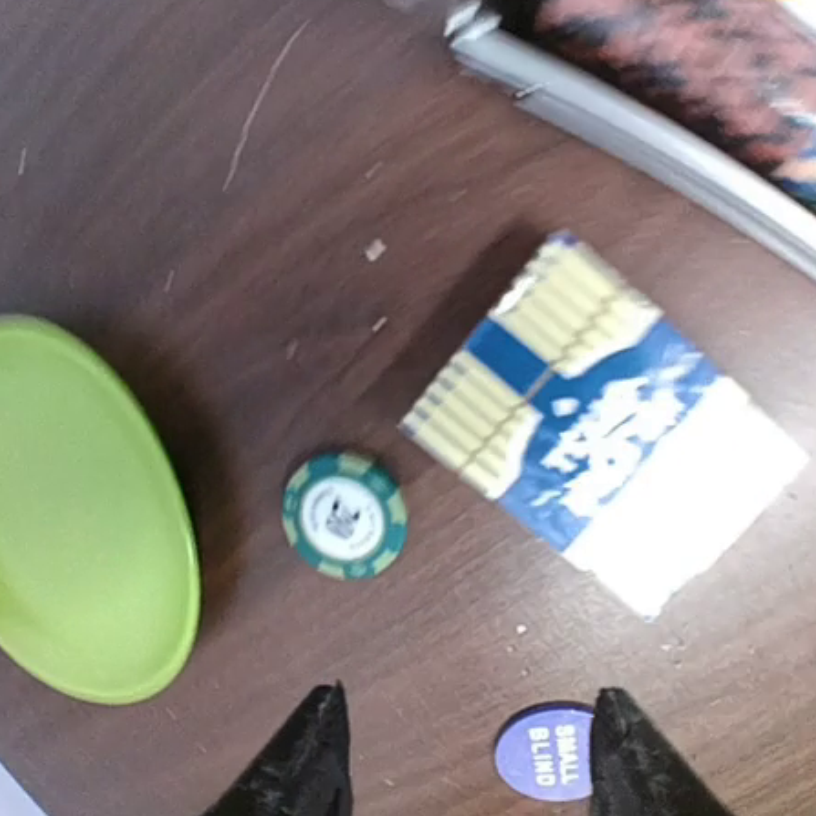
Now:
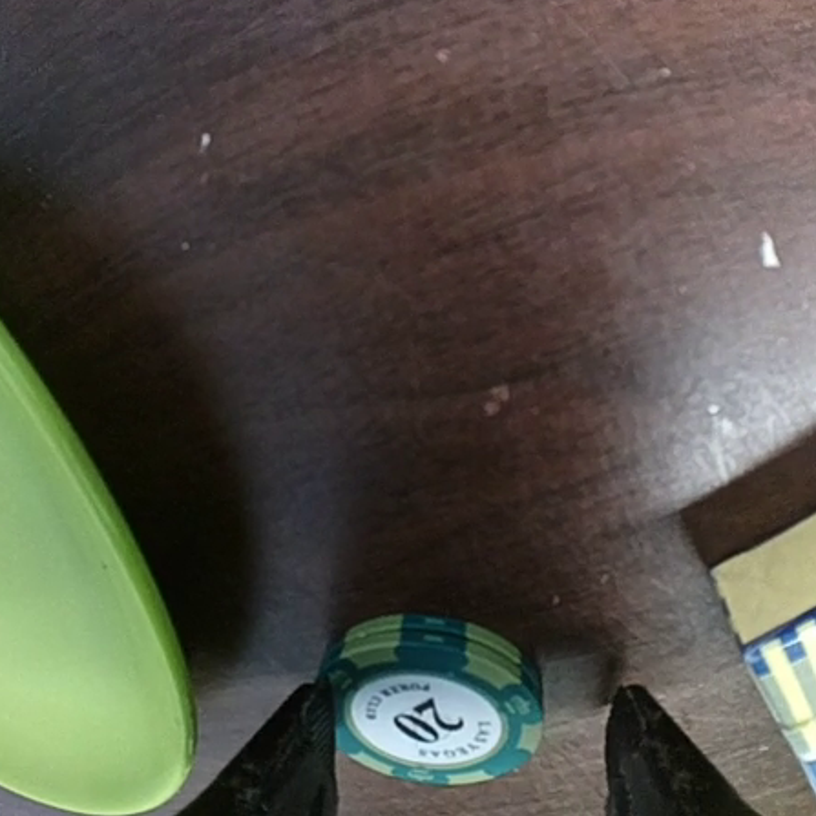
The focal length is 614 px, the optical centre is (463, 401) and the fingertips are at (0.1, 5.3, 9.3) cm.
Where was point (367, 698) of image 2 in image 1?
[308, 512]
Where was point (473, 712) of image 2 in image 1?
[360, 499]
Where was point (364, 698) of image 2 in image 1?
[306, 513]
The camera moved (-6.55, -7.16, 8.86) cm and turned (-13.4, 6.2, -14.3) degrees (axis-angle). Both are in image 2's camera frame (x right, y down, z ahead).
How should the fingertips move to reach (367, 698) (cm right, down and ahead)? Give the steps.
Same point in image 1: (308, 512)
Lens distortion: significant, but it mostly cancels in the depth
Corrected for the turn = (308, 512) rotated by (13.4, -6.2, 14.3) degrees = (231, 319)
Parallax in y = 319 - 698 = -379 px
Pixels from centre = 319 - 401 = -82 px
Depth = (focal length × move down - pixels from centre × move ahead) / parallax = (614 × (-7.16) - (-82) × 8.86) / (-379) = (-4396.24 - (-726.52)) / (-379) = -3669.72 / (-379) = 9.7 cm
Right of the camera ≈ -1.7 cm
Down from the camera ≈ 5.1 cm
Offset = (right, down, depth) - fingertips = (-1.7, 5.1, 9.7) - (0.1, 5.3, 9.3) = (-1.8, -0.2, 0.4) cm
If I closed now, would that point be between the fingertips? yes
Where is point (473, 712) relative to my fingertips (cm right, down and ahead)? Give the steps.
Same point in image 1: (360, 499)
Lens distortion: significant, but it mostly cancels in the depth
Corrected for the turn = (360, 499) rotated by (13.4, -6.2, 14.3) degrees = (288, 319)
Parallax in y = 319 - 712 = -393 px
Pixels from centre = 319 - 401 = -82 px
Depth = (focal length × move down - pixels from centre × move ahead) / parallax = (614 × (-7.16) - (-82) × 8.86) / (-393) = (-4396.24 - (-726.52)) / (-393) = -3669.72 / (-393) = 9.3 cm
Right of the camera ≈ 0.2 cm
Down from the camera ≈ 5.2 cm
Offset = (right, down, depth) - fingertips = (0.2, 5.2, 9.3) - (0.1, 5.3, 9.3) = (0.1, -0.1, 0.0) cm
If I closed now, would that point be between the fingertips? yes
